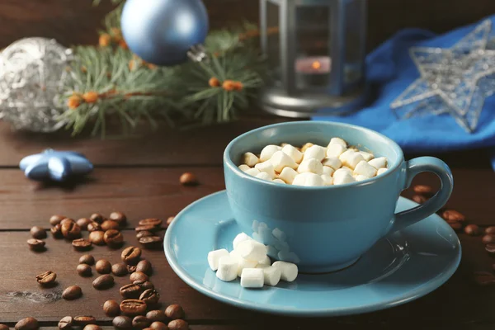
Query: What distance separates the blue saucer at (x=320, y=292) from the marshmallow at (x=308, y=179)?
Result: About 6.0 centimetres.
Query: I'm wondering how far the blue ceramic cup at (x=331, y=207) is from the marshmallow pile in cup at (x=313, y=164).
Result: About 3.7 centimetres.
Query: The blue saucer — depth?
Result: About 55.1 centimetres.
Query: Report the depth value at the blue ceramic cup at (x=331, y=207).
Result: About 55.0 centimetres.
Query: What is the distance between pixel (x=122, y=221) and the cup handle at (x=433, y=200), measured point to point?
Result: About 20.1 centimetres.
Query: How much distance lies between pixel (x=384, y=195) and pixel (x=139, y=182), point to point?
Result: About 23.2 centimetres.
